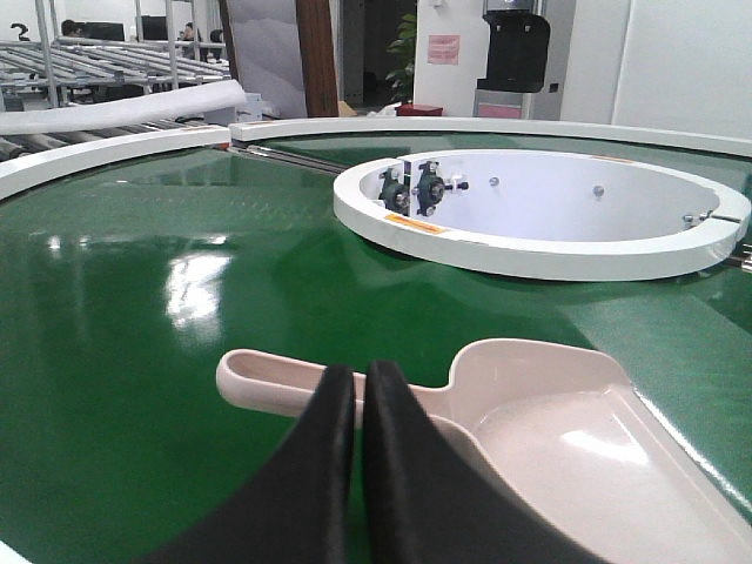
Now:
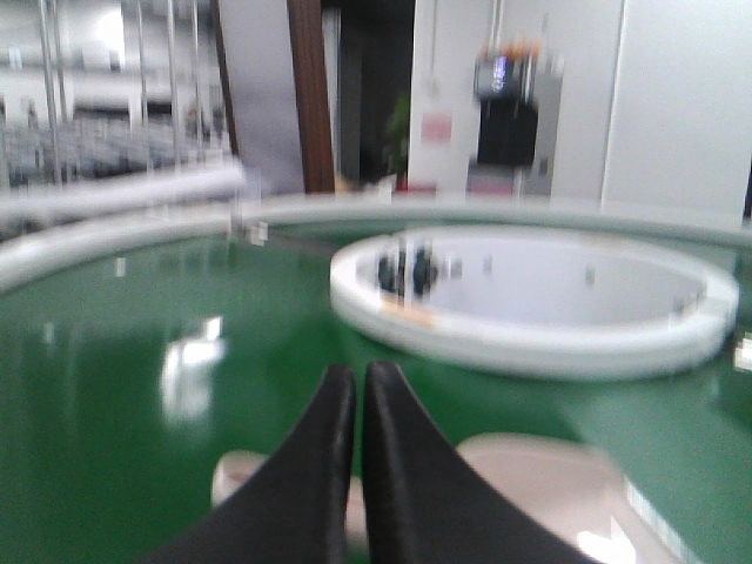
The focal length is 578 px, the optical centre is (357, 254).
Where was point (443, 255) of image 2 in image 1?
[449, 172]
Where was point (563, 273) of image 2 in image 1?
[570, 190]
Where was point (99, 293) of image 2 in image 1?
[100, 204]
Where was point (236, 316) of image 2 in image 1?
[239, 226]
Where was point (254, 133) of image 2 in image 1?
[253, 48]
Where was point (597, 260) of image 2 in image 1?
[606, 176]
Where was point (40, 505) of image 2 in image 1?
[51, 395]
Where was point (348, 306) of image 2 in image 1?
[352, 218]
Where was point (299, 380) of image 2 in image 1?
[304, 285]
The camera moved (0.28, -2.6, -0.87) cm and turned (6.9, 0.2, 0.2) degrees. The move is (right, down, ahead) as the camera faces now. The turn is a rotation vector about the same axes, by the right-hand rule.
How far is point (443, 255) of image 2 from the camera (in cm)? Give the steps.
Match in image 1: (449, 172)
Lens distortion: small
With the camera's turn undone = (449, 172) rotated by (-6.9, -0.2, -0.2) degrees = (446, 242)
Parallax in y = 242 - 255 = -13 px
Pixels from centre = 242 - 254 = -12 px
Depth = (focal length * move down - pixels from centre * move ahead) / parallax = (578 * (-2.6) - (-12) * (-0.87)) / (-13) = (-1502.8 - 10.44) / (-13) = -1513.24 / (-13) = 116.4 cm
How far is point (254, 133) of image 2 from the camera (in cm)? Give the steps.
Match in image 1: (253, 48)
Lens distortion: small
With the camera's turn undone = (253, 48) rotated by (-6.9, -0.2, -0.2) degrees = (254, 124)
Parallax in y = 124 - 133 = -9 px, too small to triangulate
Estimated depth ~ 216.7 cm
